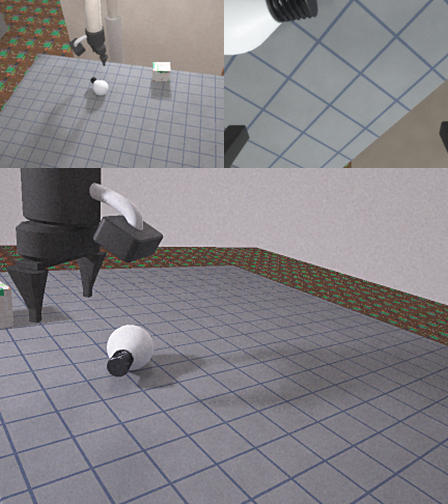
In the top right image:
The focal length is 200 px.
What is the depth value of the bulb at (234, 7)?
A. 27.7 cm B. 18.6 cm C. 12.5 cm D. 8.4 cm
C. 12.5 cm
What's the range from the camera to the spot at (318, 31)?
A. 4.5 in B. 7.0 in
B. 7.0 in
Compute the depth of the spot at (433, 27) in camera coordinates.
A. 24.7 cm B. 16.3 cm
B. 16.3 cm
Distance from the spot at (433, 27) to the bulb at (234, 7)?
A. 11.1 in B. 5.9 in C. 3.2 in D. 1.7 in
B. 5.9 in
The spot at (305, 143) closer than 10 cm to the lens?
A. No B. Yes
A. No
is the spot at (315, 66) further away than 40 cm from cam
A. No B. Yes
A. No
